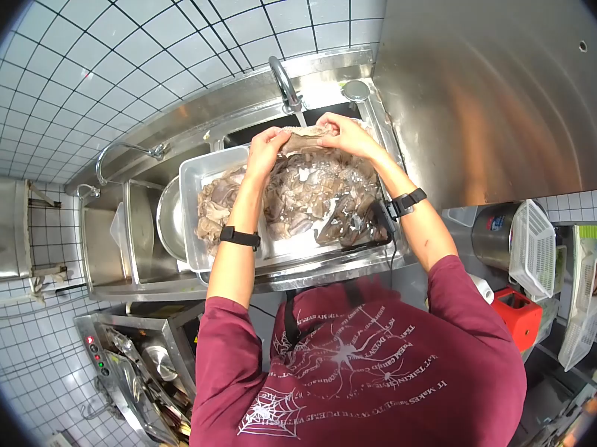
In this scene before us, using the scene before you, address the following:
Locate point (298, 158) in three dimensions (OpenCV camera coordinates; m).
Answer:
(0.000, -0.182, 0.629)

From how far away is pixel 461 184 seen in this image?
36.3 cm

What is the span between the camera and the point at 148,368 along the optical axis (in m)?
0.709

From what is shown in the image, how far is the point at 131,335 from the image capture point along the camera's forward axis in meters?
0.889

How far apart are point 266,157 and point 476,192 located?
0.410 meters

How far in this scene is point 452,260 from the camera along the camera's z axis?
322mm

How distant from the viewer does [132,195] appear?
77.7 cm

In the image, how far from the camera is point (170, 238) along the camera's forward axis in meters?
0.905

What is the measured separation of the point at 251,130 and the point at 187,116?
0.755 ft

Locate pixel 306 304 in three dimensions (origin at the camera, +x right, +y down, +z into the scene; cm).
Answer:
(1.8, 18.4, 50.0)

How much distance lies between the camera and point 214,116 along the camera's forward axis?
0.683 metres

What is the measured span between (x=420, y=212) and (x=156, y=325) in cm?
100.4

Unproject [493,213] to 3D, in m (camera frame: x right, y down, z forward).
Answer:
(1.153, -0.054, 0.993)

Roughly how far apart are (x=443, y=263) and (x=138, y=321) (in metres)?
1.148

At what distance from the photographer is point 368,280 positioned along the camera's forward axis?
55.5 centimetres

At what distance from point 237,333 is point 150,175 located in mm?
910

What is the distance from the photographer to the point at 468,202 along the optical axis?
13.95 inches

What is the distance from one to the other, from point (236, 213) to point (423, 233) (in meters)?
0.329
